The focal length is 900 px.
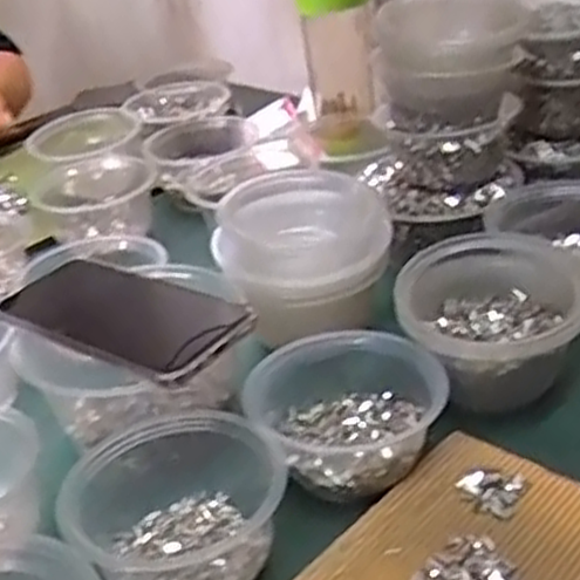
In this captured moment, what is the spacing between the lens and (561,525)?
0.465m

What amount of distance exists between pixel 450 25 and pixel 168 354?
33.4 centimetres

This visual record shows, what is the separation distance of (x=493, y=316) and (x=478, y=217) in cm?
9.6

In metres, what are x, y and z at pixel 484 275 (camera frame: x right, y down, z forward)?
(0.131, -0.009, 0.607)

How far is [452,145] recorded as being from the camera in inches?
26.32

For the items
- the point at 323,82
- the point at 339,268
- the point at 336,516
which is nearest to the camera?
the point at 336,516

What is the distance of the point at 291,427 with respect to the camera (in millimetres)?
548

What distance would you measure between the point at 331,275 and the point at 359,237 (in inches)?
1.44

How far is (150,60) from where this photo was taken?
4.826ft

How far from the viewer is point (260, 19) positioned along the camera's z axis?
1.239 metres

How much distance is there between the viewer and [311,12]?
866 mm

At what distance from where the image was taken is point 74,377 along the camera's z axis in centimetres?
56.3

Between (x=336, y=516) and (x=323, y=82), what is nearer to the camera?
(x=336, y=516)

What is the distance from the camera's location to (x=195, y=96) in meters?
0.999

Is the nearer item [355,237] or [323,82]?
[355,237]

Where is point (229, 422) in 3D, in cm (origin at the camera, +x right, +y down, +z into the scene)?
(-3.3, 7.2, 48.9)

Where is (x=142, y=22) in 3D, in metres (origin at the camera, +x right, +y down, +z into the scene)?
(-0.232, -0.420, 1.430)

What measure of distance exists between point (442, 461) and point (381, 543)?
0.070 m

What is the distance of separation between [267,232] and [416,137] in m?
0.133

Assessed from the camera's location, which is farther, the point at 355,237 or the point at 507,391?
the point at 355,237

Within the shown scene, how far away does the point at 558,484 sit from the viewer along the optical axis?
490 millimetres

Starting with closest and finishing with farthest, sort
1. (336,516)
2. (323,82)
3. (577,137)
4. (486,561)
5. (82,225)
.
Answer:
(486,561) → (336,516) → (577,137) → (82,225) → (323,82)

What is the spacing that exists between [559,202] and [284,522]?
0.344 metres
